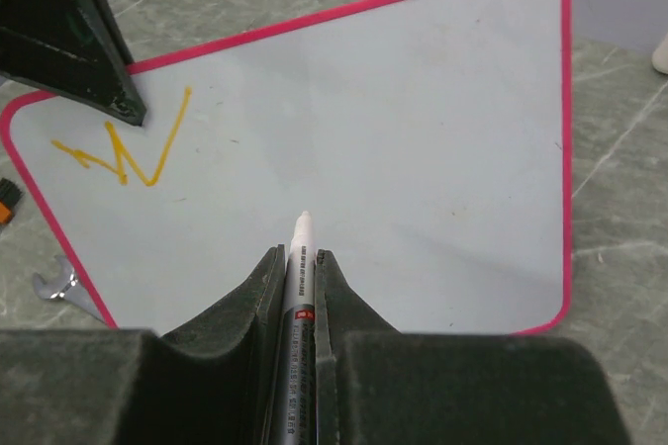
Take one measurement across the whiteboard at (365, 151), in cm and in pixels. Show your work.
Real size ≈ 36.6 cm
Opposite edges: (8, 151), (569, 151)
Apparent size = 569 − 8 = 561 px
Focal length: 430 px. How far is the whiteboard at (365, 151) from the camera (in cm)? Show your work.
Depth = focal length × real size / apparent size = 430 × 36.6 / 561 = 28.1 cm
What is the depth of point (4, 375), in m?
0.031
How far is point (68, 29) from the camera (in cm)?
21.6
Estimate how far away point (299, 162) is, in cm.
28.3
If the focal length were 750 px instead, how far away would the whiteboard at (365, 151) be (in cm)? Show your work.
Depth = focal length × real size / apparent size = 750 × 36.6 / 561 = 48.9 cm
